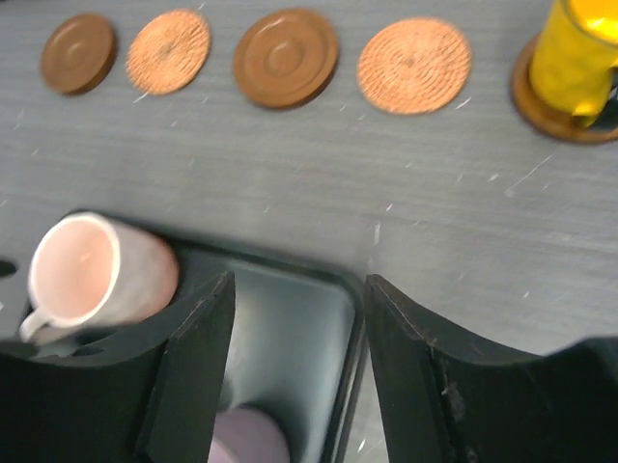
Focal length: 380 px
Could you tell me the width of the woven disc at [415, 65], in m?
0.099 m, roughly.
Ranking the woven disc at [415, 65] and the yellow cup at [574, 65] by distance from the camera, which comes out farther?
It would be the woven disc.
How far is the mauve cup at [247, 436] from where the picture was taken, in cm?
About 26.1 cm.
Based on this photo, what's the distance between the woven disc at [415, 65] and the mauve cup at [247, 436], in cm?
Somewhere around 33.5 cm.
